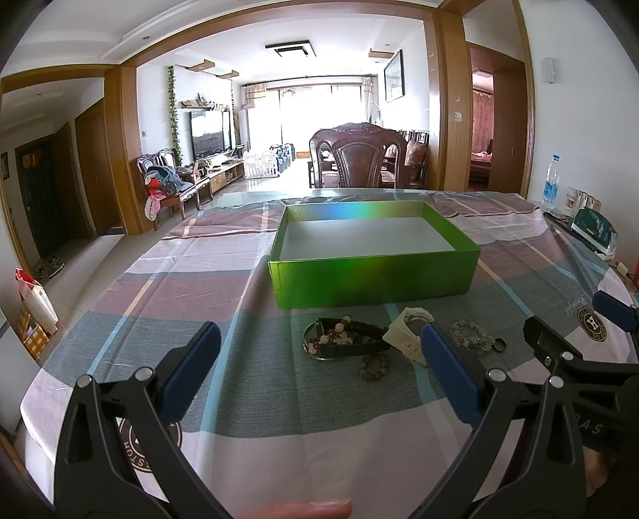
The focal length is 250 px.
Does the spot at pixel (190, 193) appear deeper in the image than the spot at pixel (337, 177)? Yes.
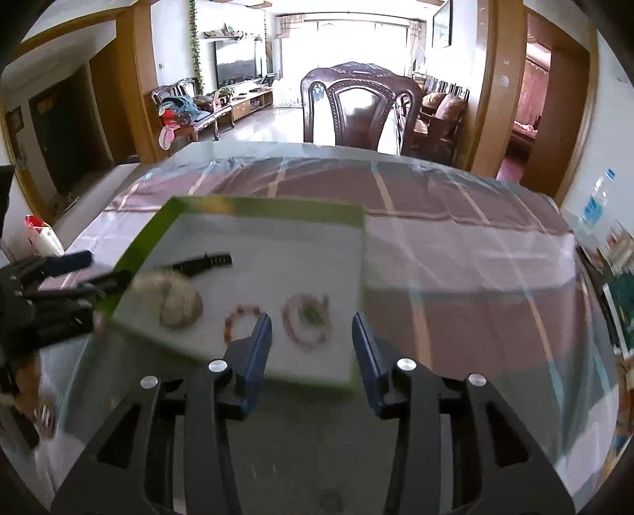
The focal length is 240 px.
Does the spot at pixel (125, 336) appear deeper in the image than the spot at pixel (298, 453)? Yes.
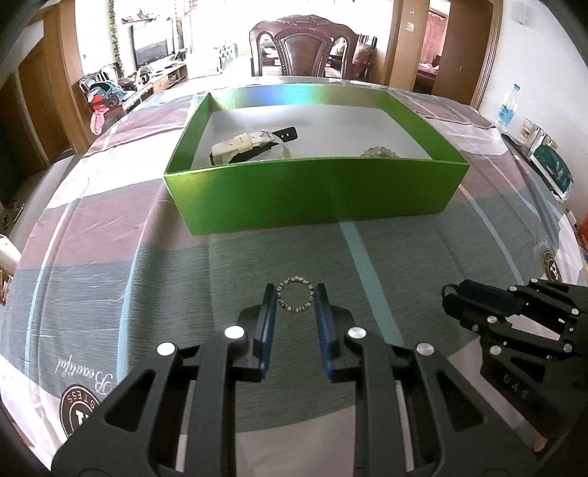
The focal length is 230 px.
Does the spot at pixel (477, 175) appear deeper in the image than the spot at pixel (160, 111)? No.
